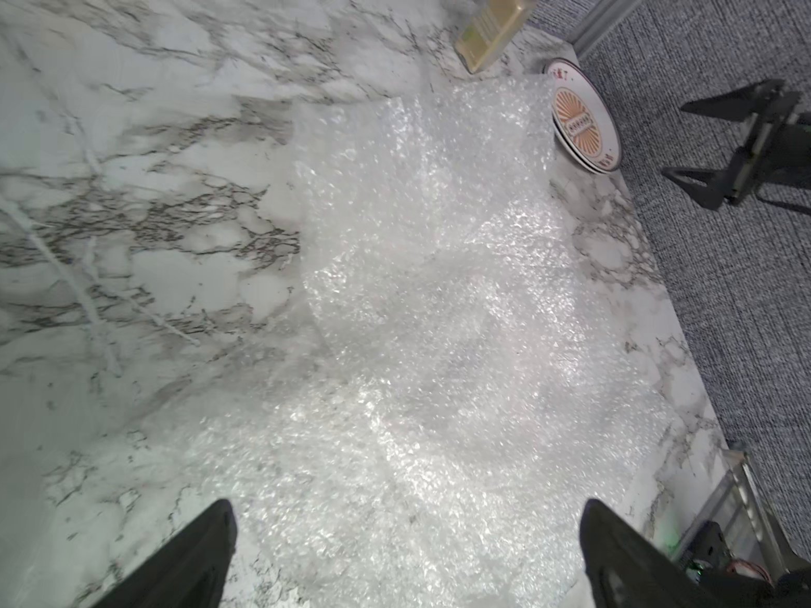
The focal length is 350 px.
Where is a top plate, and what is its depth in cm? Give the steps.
Location: (582, 115)
Endpoints: (549, 63), (613, 170)
Size in pixels = sqrt((613 - 549)^2 + (170 - 63)^2) = 125 px
True size: about 18.5 cm
Depth = focal length * true size / size in pixels = 350 * 18.5 / 125 = 51.8 cm
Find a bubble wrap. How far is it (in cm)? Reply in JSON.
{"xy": [489, 414], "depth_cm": 30.5}
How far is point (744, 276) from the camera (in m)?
0.53
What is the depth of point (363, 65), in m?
0.34
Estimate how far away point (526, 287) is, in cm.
37.7
